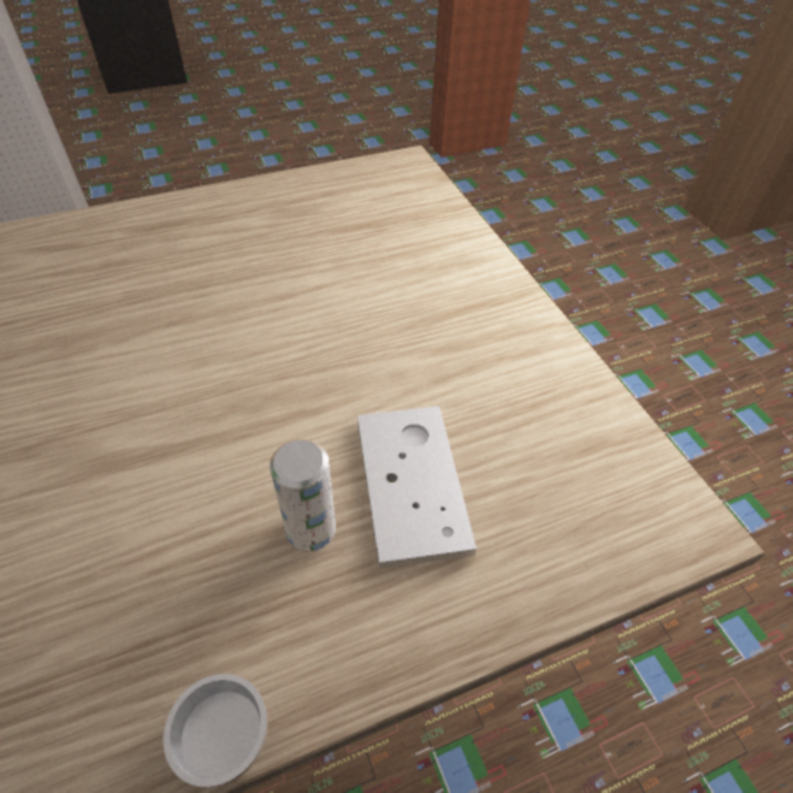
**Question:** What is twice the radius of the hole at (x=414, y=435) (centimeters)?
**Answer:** approximately 3.4cm

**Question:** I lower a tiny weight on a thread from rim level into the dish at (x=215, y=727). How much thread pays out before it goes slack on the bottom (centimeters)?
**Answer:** approximately 2.4cm

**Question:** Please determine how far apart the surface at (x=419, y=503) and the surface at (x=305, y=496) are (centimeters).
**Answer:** approximately 15.6cm

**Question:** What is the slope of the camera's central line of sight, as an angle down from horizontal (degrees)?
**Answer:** approximately 50 degrees

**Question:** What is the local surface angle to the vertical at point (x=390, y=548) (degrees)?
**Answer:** approximately 90 degrees

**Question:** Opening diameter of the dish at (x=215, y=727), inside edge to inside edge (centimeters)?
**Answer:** approximately 7.4cm

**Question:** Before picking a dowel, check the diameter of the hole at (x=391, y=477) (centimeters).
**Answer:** approximately 1.4cm

